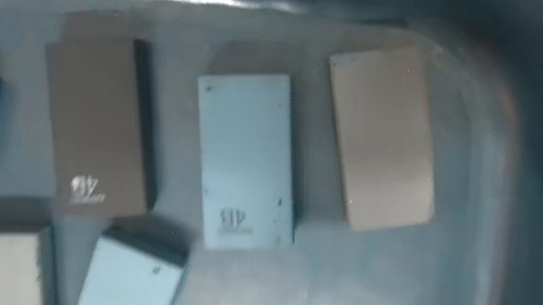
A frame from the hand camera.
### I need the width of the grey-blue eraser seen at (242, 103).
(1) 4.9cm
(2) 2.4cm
(2)

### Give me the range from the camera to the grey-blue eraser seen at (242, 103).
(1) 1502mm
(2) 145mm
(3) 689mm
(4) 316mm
(2)

